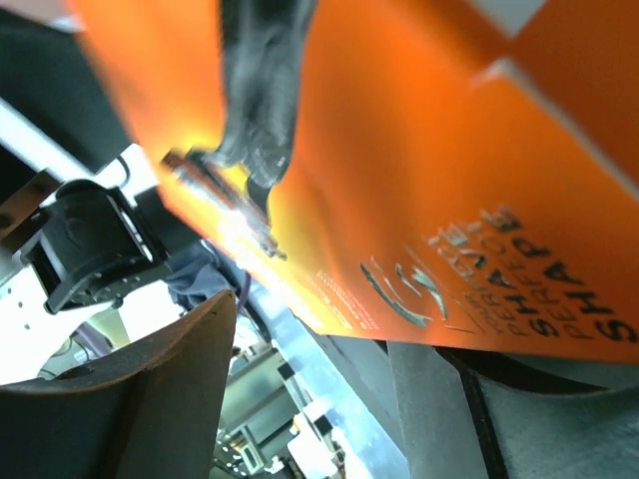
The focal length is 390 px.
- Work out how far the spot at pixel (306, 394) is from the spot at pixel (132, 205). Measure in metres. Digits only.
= 0.577
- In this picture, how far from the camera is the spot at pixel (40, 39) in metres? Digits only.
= 0.126
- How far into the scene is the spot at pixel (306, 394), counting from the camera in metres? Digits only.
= 0.783
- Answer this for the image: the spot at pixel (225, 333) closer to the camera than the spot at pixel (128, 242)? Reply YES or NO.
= YES
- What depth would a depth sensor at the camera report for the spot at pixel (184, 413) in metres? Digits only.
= 0.089
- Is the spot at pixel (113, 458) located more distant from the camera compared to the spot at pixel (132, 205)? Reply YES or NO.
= NO
